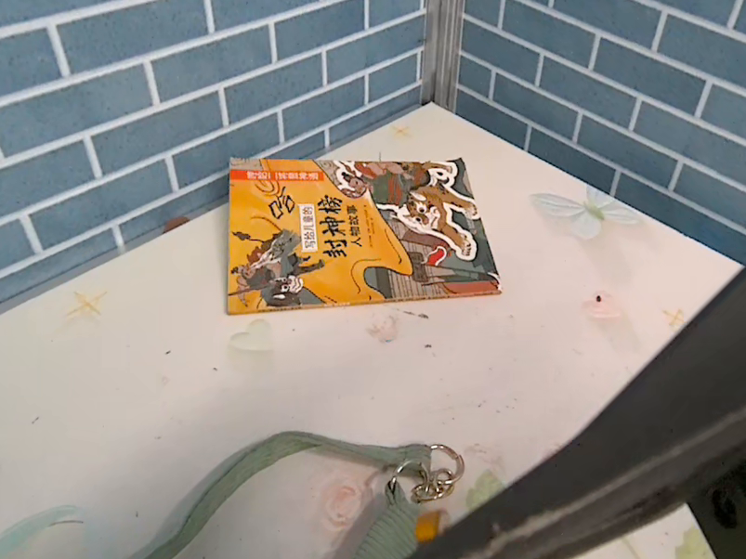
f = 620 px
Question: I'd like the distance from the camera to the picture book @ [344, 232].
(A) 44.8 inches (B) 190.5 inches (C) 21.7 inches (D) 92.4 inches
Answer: (C)

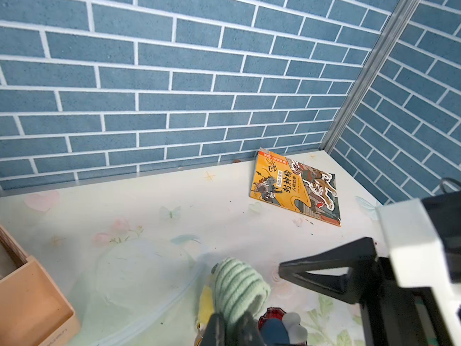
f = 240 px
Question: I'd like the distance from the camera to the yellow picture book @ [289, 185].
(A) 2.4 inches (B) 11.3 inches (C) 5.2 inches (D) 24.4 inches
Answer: (D)

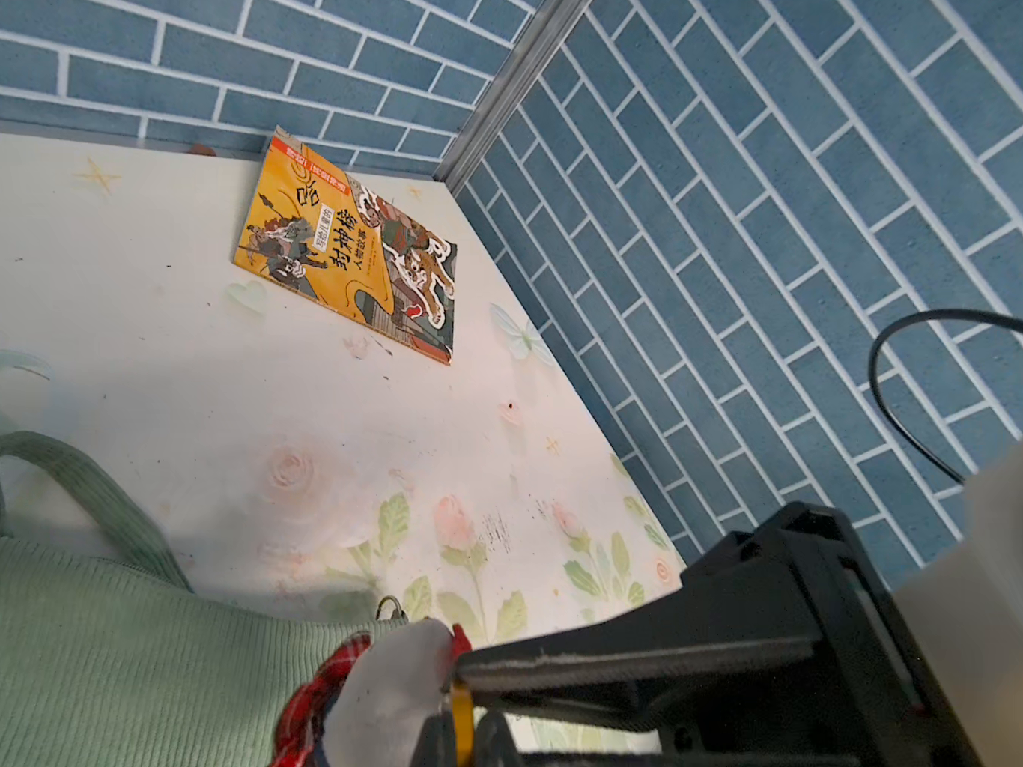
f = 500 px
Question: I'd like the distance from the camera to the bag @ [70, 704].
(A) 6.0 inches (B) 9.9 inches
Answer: (B)

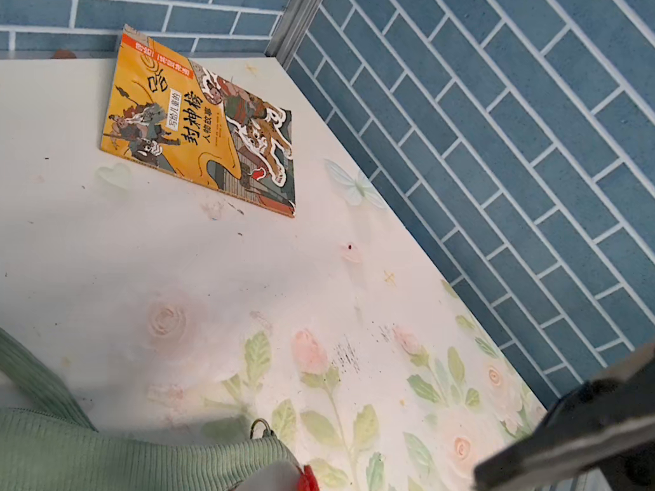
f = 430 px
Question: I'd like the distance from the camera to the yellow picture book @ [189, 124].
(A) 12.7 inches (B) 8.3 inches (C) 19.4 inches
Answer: (C)

